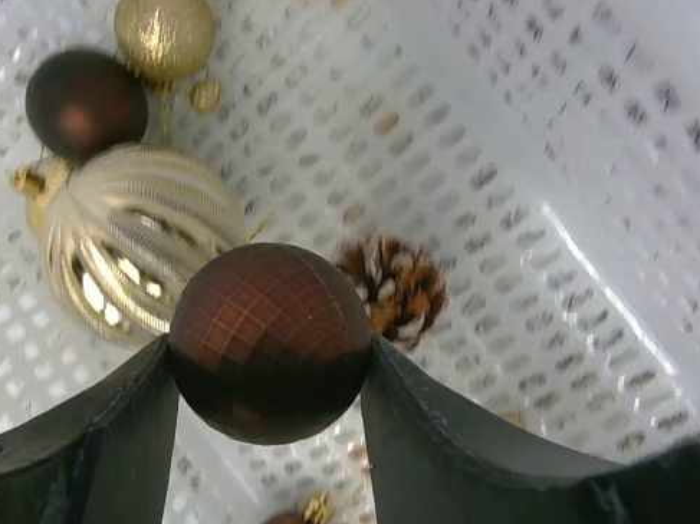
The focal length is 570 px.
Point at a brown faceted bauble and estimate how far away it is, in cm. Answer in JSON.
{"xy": [269, 336], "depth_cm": 11.7}
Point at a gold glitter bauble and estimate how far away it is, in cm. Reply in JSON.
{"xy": [163, 17], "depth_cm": 20.4}
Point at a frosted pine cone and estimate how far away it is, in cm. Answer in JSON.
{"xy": [400, 283], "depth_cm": 19.3}
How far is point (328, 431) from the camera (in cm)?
25.5
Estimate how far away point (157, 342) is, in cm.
13.6
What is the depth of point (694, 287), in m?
0.20
